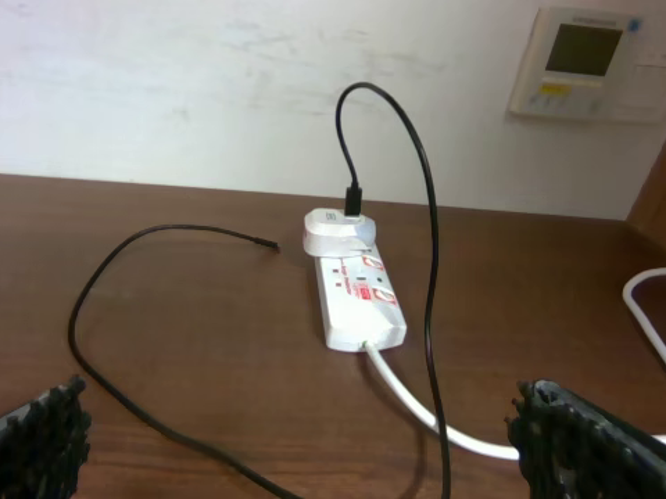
Prompt: Depth reading at the wall panel near (586, 63) in m?
Response: ~0.574 m

Prompt: the camera and the point at (68, 356) less than 0.2 m apart? Reply YES or NO.
Response: NO

Prompt: Hey, which is nearer the camera, the point at (372, 106) or the point at (333, 225)?
Response: the point at (333, 225)

Prompt: So how far away from us is the point at (548, 29) in this picture in m?
Response: ~0.550 m

Prompt: Where along the depth axis is the point at (378, 151), counting from the camera in m?
Response: ~0.613 m

Prompt: So how far away from us is the point at (117, 347) in this picture in m?
Response: ~0.328 m

Prompt: Check whether the distance from the camera to the point at (243, 71) is below 0.4 m. Reply YES or NO.
Response: NO

